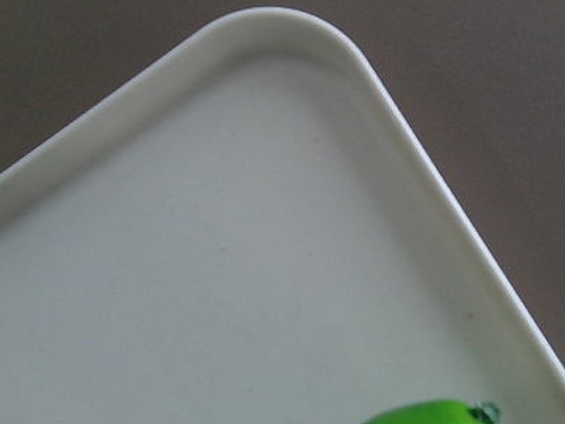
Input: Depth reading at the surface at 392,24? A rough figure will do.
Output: About 0.19 meters
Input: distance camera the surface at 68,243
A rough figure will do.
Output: About 0.21 meters
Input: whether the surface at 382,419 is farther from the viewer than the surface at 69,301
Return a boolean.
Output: False
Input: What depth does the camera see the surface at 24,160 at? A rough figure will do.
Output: About 0.20 meters
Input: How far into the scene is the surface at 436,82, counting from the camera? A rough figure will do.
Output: About 0.19 meters
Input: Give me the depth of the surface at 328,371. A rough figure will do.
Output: About 0.19 meters
